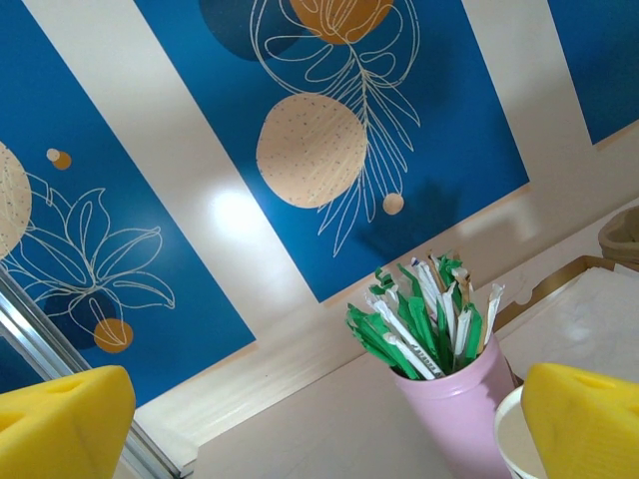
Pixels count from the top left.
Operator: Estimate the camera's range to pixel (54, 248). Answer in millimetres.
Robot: The camera is 586 millimetres from pixel (54, 248).
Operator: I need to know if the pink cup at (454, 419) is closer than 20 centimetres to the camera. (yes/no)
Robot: no
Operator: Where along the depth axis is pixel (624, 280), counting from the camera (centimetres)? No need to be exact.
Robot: Depth: 49 centimetres.
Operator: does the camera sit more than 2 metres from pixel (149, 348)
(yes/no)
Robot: no
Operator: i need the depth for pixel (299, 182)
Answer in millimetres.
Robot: The camera is 615 millimetres from pixel (299, 182).
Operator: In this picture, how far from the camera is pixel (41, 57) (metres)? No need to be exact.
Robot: I'd say 0.52 metres.
